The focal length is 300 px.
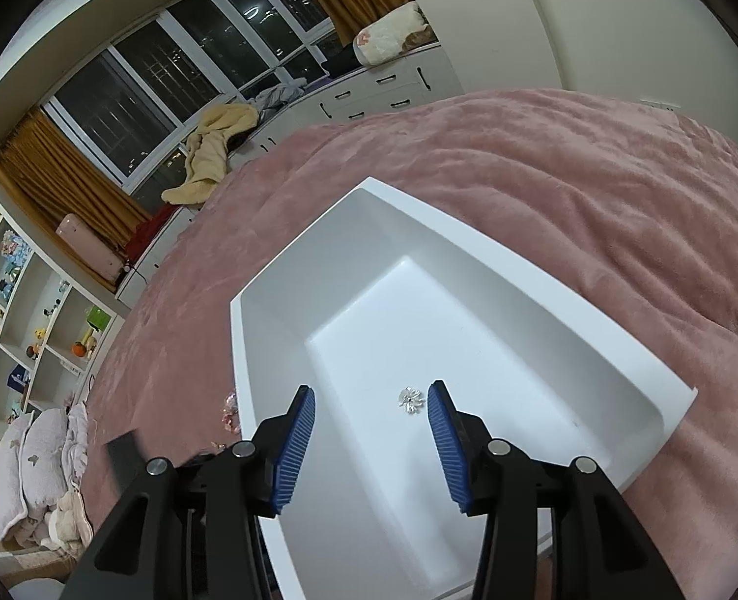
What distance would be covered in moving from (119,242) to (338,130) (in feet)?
5.90

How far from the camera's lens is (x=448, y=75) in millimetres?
1105

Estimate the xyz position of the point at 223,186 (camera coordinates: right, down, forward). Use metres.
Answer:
(-0.610, -0.483, 1.105)

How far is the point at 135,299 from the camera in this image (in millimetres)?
1417

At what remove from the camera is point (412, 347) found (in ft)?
0.84

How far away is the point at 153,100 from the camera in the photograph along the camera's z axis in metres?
1.54

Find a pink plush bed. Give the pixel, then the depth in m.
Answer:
(545,173), 0.259 m

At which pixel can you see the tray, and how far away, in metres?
[569,301], 0.100 metres

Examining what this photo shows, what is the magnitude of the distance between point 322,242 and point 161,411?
435mm

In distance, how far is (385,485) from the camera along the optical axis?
194 mm

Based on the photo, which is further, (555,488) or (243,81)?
(243,81)

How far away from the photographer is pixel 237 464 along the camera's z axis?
6.9 centimetres

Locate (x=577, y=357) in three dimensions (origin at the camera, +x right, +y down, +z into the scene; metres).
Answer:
(0.087, 0.023, 0.103)

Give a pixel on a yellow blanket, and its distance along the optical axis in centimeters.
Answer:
[211,154], 164.2 centimeters

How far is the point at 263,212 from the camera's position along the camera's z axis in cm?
59.3

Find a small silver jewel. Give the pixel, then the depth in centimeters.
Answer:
[411,400], 22.5 centimeters

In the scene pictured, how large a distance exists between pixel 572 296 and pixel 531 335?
45mm

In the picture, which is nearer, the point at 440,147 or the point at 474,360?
the point at 474,360

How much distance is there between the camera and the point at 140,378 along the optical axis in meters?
0.52

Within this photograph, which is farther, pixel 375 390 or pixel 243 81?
pixel 243 81

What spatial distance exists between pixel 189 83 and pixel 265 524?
9.543ft
